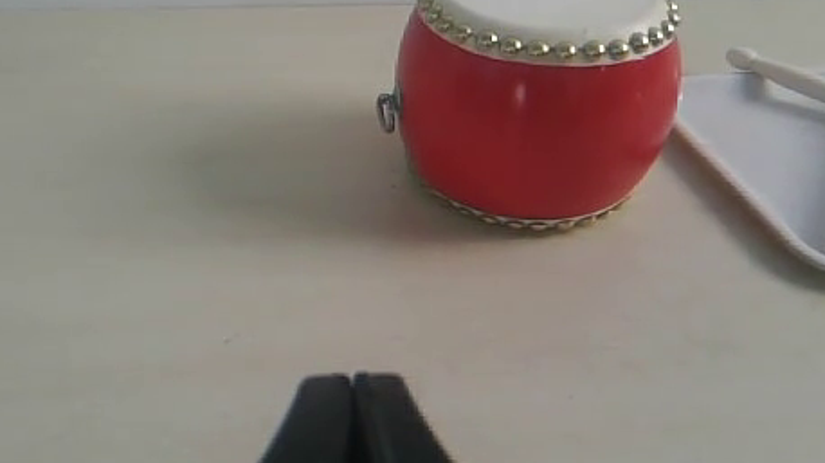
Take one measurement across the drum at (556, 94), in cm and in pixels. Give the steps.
Physical size ≈ 13.4 cm
Endpoints: (402, 37), (666, 136)
Size in the image = √((666 - 402)² + (136 - 37)²) = 282 px
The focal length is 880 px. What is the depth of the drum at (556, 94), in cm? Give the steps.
Distance = focal length × physical size / size in the image = 880 × 13.4 / 282 = 41.8 cm
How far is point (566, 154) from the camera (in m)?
0.40
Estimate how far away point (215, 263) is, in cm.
41.4
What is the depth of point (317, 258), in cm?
41.8
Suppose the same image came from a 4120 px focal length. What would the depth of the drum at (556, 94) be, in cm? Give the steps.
Distance = focal length × physical size / size in the image = 4120 × 13.4 / 282 = 195.8 cm
